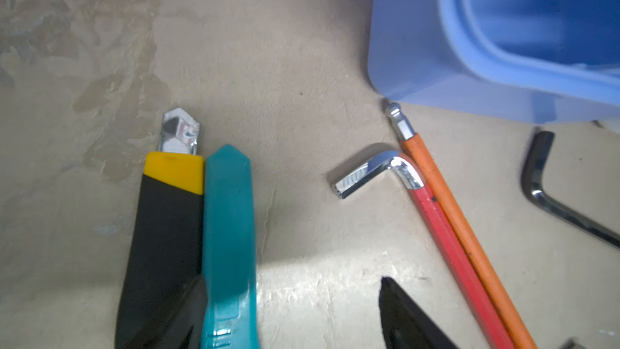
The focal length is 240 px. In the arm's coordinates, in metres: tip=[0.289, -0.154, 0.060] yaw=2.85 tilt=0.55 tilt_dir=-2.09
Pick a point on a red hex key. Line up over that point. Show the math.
Red hex key: at (449, 244)
Spot straight below the gripper: (278, 254)
Error right in the picture ~ 0.103 m
Error up in the picture ~ 0.004 m
Picture right, in the arm's axes = (cos(yaw), sin(yaw)) = (cos(2.85), sin(2.85)) = (-0.958, 0.287)
Picture up, in the arm's axes = (-sin(yaw), cos(yaw)) = (-0.287, -0.958)
Move = error right * picture right + error up * picture up = 0.103 * (-0.958, 0.287) + 0.004 * (-0.287, -0.958) = (-0.100, 0.026) m
Goal = tip + move = (0.289, -0.154) + (-0.100, 0.026) = (0.189, -0.128) m
Distance to move = sqrt((-0.100)**2 + 0.026**2) = 0.103 m
Lined up already (within 0.02 m)? 0.103 >= 0.02, so no
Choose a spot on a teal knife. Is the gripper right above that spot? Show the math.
Teal knife: at (228, 225)
Spot straight below the gripper: (278, 254)
Error right in the picture ~ -0.027 m
Error up in the picture ~ 0.019 m
Picture right, in the arm's axes = (cos(yaw), sin(yaw)) = (cos(2.85), sin(2.85)) = (-0.958, 0.287)
Picture up, in the arm's axes = (-sin(yaw), cos(yaw)) = (-0.287, -0.958)
Move = error right * picture right + error up * picture up = -0.027 * (-0.958, 0.287) + 0.019 * (-0.287, -0.958) = (0.020, -0.026) m
Goal = tip + move = (0.289, -0.154) + (0.020, -0.026) = (0.309, -0.180) m
Distance to move = sqrt(0.020**2 + (-0.026)**2) = 0.033 m
Lined up (within 0.02 m)? 0.033 >= 0.02, so no
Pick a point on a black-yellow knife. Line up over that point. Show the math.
Black-yellow knife: at (169, 225)
Spot straight below the gripper: (278, 254)
Error right in the picture ~ -0.055 m
Error up in the picture ~ 0.020 m
Picture right, in the arm's axes = (cos(yaw), sin(yaw)) = (cos(2.85), sin(2.85)) = (-0.958, 0.287)
Picture up, in the arm's axes = (-sin(yaw), cos(yaw)) = (-0.287, -0.958)
Move = error right * picture right + error up * picture up = -0.055 * (-0.958, 0.287) + 0.020 * (-0.287, -0.958) = (0.047, -0.035) m
Goal = tip + move = (0.289, -0.154) + (0.047, -0.035) = (0.336, -0.189) m
Distance to move = sqrt(0.047**2 + (-0.035)**2) = 0.059 m
Lined up already (within 0.02 m)? 0.059 >= 0.02, so no
